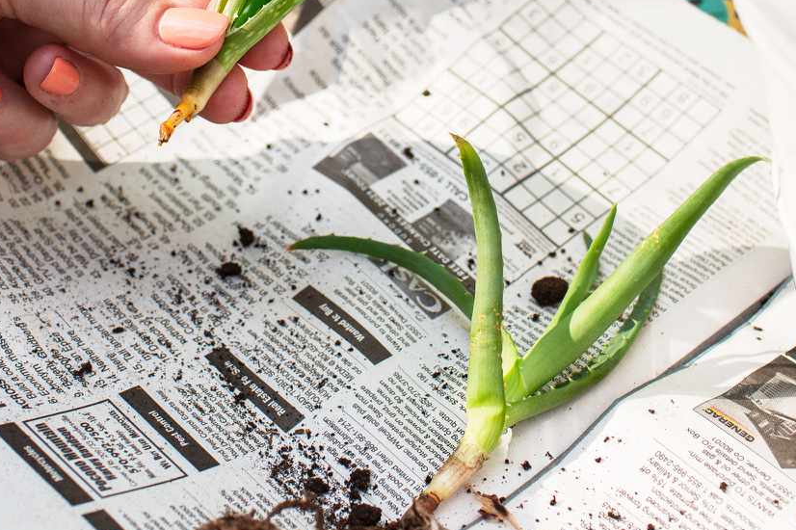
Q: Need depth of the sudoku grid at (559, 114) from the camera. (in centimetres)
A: 58.9 centimetres
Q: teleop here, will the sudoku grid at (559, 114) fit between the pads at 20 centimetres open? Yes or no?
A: yes
